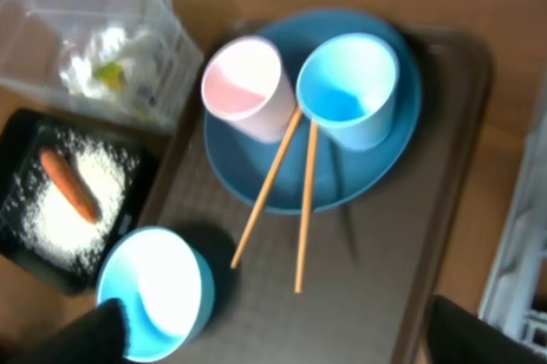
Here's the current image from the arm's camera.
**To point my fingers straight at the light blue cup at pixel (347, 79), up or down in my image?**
up

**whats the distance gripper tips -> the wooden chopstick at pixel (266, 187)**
240 mm

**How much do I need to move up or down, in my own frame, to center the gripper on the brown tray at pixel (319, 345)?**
down by 188 mm

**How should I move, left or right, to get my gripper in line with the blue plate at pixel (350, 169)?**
right

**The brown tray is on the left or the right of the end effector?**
right

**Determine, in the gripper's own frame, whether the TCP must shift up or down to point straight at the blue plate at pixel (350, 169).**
down

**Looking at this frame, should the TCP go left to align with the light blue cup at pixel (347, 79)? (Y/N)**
N

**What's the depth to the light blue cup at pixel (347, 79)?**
326 mm

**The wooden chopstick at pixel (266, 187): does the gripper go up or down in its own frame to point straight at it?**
down

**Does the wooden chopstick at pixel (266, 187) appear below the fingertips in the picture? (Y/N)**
N

